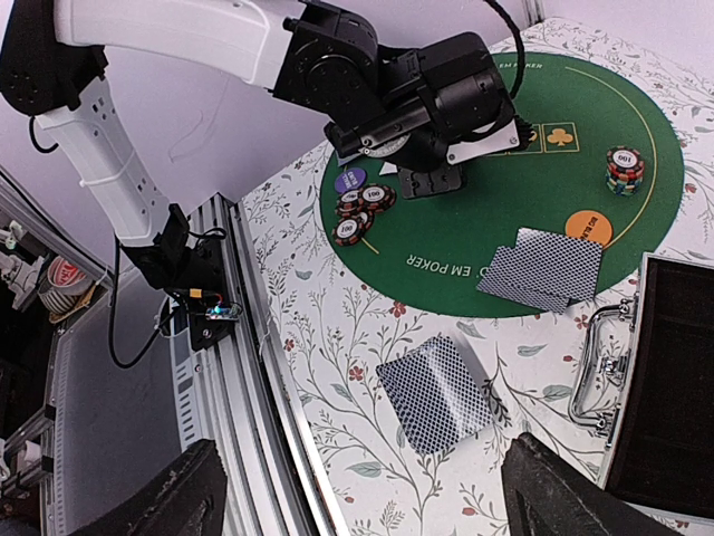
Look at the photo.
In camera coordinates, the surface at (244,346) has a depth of 43.6 centimetres.
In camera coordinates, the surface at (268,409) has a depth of 38.0 centimetres.
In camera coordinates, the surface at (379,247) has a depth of 42.9 centimetres.
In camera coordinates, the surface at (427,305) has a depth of 36.4 centimetres.
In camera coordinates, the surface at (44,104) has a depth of 22.1 centimetres.
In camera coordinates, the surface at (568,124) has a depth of 40.8 centimetres.
